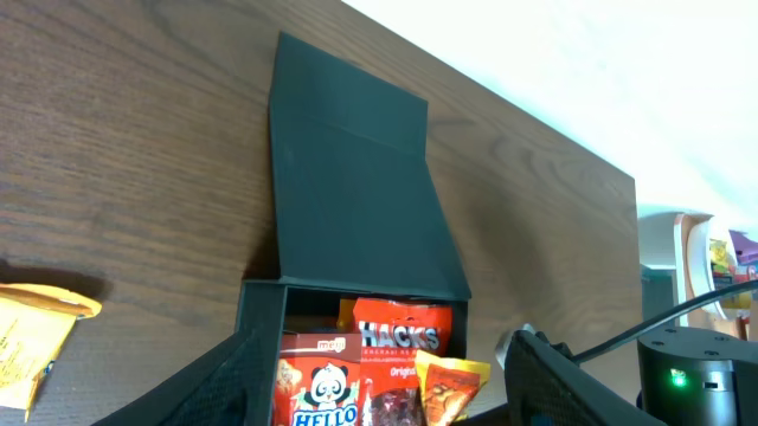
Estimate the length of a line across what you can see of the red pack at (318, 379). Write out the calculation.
Actual size ≈ 6.3 cm
Edges: (276, 379), (359, 379)
Size in the image = 359 − 276 = 83 px
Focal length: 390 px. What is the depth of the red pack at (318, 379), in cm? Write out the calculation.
Depth = focal length × actual size ÷ size in the image = 390 × 6.3 ÷ 83 = 29.6 cm
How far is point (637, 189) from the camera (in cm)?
95.8
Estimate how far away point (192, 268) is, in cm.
30.4
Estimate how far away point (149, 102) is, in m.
0.298
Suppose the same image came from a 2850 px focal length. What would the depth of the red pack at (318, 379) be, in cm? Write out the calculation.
Depth = focal length × actual size ÷ size in the image = 2850 × 6.3 ÷ 83 = 216.3 cm
